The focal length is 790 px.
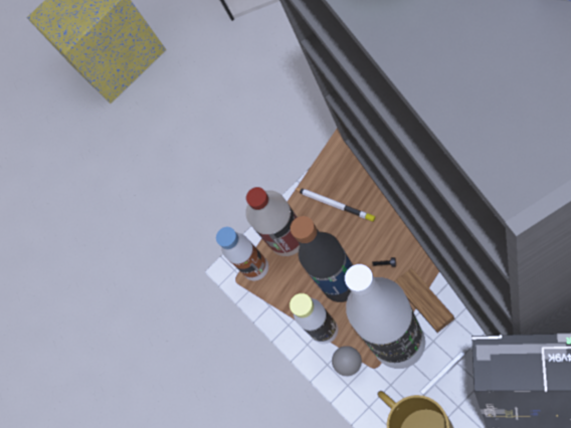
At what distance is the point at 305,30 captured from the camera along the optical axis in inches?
39.82

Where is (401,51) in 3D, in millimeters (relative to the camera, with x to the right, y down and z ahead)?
(94, -132, 649)

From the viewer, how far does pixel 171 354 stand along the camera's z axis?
82.18 inches

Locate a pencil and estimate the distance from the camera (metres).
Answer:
(336, 204), 1.235 metres

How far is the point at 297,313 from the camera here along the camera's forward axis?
1048 mm

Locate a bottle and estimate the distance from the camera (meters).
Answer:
(242,253), 1.143 meters

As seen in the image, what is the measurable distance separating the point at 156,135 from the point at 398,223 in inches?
52.07

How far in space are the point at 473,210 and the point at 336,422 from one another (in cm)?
127.9

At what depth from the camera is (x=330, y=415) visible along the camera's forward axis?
75.21 inches

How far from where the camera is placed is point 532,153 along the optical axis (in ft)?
1.918

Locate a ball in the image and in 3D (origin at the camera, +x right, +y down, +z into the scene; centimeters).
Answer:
[346,361], at (8.5, 20.5, 110.1)

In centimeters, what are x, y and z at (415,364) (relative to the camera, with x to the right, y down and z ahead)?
(18.4, 21.2, 111.6)

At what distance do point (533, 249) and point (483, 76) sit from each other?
0.456ft

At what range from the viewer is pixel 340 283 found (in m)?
1.111

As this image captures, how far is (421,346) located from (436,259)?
134mm

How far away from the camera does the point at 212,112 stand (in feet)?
7.714

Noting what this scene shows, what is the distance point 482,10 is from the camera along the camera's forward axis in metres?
0.643
